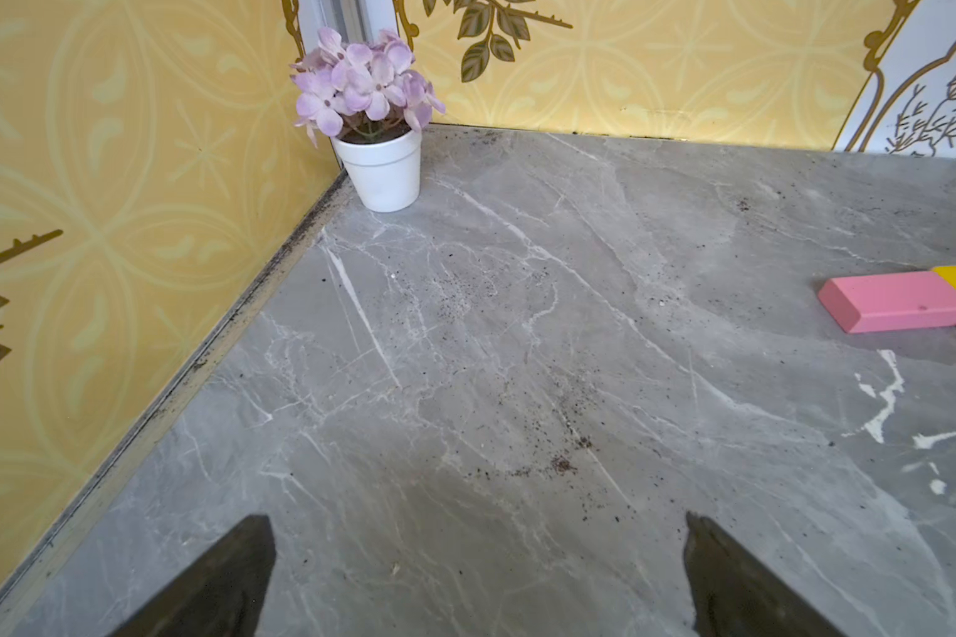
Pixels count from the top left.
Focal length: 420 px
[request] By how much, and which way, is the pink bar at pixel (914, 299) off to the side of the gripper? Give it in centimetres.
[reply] 24.6 cm to the right.
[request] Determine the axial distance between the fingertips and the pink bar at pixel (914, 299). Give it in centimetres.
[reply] 14.5 cm.
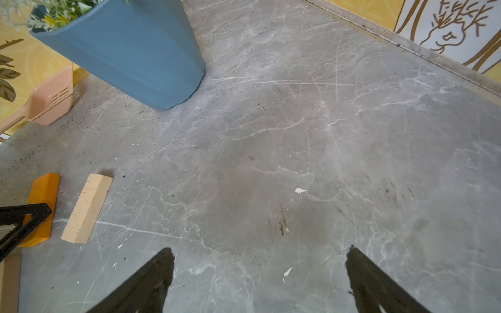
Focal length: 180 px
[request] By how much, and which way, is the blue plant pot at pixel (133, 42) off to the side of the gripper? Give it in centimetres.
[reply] 11.6 cm to the left.
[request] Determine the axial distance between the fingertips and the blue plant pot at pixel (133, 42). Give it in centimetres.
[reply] 12.8 cm.
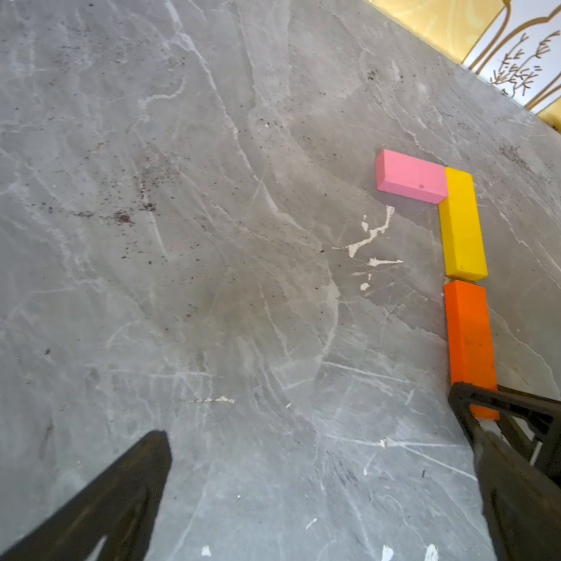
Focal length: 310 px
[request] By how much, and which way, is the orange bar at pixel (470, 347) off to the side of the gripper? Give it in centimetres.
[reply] 11.0 cm to the right.
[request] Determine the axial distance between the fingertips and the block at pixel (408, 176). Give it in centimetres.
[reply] 19.7 cm.
